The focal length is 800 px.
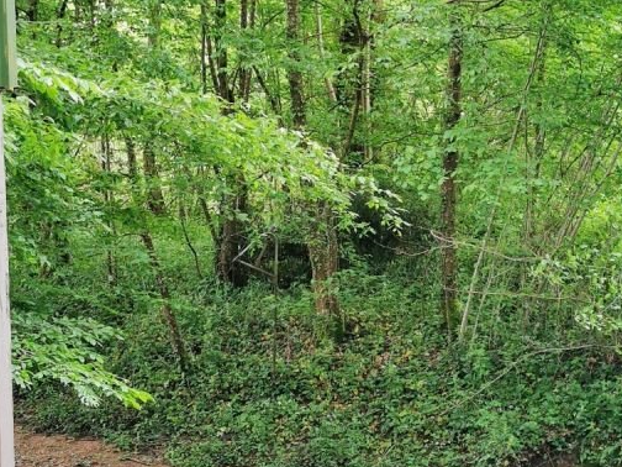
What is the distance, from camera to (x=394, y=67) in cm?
808

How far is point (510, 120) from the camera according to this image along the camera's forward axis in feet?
24.9

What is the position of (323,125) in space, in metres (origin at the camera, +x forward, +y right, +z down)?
(9.10, 0.14, -1.22)

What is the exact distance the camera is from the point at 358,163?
29.7 ft

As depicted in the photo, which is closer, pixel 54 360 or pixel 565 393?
pixel 54 360

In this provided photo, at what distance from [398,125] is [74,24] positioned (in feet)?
11.8

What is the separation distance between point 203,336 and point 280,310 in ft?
3.36

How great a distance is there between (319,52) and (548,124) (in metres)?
2.80

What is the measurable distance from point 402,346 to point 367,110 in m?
2.66

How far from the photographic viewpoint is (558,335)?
757 cm

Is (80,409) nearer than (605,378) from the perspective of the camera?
No

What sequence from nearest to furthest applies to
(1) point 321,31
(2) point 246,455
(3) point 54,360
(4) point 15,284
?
(3) point 54,360 < (4) point 15,284 < (2) point 246,455 < (1) point 321,31

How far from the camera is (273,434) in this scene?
8.15 meters

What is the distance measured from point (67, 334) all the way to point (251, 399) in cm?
373

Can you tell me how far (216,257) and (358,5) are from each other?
389 centimetres

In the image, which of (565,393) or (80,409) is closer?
(565,393)

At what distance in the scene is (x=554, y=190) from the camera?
7.50 metres

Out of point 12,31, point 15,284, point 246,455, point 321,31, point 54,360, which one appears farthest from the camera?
point 321,31

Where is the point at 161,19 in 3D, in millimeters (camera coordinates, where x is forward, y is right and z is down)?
(8644, -1632, -2327)

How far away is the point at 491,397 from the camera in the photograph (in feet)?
24.7

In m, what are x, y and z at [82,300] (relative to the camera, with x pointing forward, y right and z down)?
(7.91, -2.29, 0.67)

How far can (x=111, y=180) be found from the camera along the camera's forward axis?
6871mm

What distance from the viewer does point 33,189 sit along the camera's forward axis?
539cm
